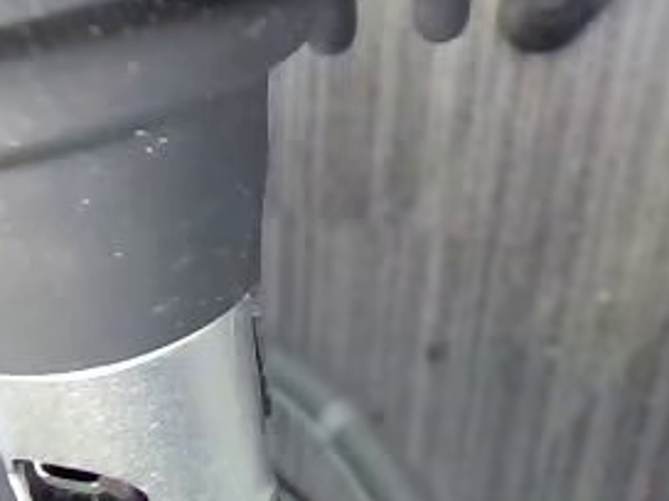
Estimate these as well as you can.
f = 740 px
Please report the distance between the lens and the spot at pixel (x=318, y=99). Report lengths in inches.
26.2 inches
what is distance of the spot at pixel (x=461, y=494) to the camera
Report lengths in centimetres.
79.5 centimetres
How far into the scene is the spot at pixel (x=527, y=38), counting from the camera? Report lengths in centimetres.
61.2 centimetres
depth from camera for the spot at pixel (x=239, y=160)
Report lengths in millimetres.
63 millimetres
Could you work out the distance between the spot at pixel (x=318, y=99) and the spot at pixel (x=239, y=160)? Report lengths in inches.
24.2 inches
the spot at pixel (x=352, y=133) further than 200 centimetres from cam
No
